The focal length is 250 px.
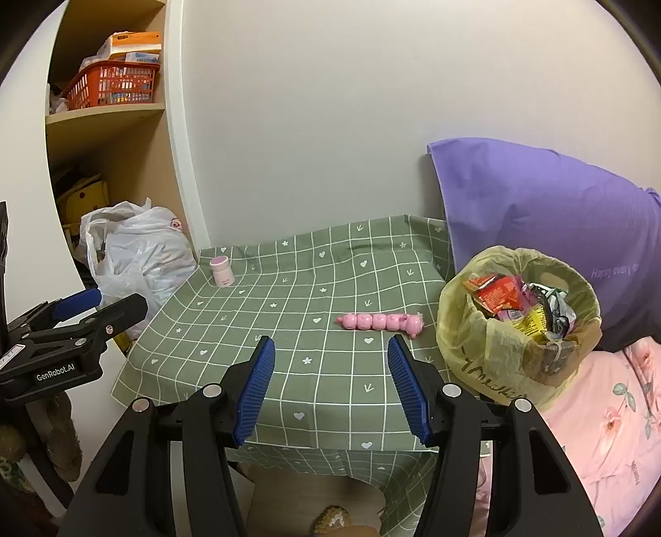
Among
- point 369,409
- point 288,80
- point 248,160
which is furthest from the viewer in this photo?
point 248,160

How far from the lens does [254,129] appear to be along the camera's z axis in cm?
51.5

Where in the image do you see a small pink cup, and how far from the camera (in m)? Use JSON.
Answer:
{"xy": [222, 271], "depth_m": 0.597}

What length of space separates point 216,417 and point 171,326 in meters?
0.528

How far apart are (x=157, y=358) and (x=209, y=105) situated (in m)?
0.599

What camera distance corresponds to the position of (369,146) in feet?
1.686

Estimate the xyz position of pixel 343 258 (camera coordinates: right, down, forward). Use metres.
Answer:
(0.030, -0.046, 0.591)

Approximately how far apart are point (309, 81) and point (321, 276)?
1.517 feet

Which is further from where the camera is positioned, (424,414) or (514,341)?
(514,341)

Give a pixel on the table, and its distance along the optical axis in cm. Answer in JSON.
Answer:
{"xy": [289, 397], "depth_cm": 33.1}

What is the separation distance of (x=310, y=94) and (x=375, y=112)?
0.152 m

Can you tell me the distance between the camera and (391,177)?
0.543m

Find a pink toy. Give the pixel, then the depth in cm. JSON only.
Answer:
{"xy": [381, 321], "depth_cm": 42.6}

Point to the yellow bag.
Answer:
(517,326)

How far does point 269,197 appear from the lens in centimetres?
60.4

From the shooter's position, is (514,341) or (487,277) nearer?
(514,341)

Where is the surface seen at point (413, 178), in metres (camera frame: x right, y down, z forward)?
(0.194, -0.231, 0.537)

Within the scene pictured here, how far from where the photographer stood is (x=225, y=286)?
0.612 meters

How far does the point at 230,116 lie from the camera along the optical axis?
497 millimetres

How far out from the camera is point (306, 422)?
323 millimetres

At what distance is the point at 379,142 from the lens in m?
0.506
